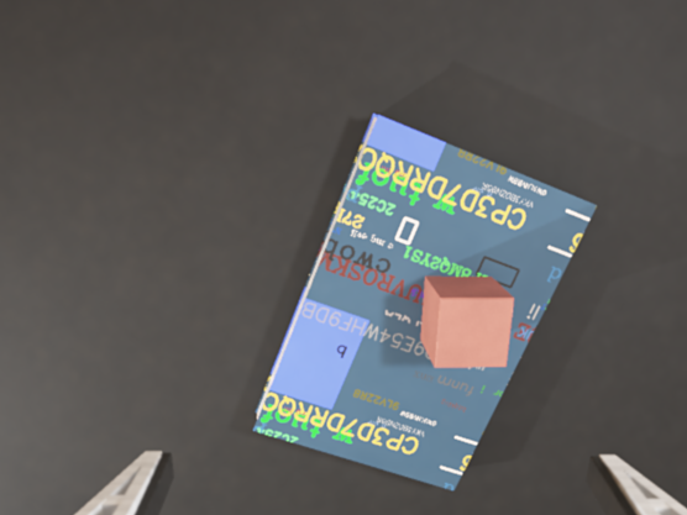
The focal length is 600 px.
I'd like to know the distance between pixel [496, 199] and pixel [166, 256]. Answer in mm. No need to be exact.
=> 239
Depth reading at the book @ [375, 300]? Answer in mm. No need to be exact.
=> 432
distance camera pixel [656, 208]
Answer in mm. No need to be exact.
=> 459
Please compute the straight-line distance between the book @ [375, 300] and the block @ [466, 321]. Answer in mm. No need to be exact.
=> 72
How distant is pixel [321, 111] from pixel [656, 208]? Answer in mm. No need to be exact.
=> 265
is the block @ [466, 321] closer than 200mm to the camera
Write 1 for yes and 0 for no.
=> 0
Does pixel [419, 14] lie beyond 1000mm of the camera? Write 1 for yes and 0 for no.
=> 0
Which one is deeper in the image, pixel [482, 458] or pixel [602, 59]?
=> pixel [482, 458]
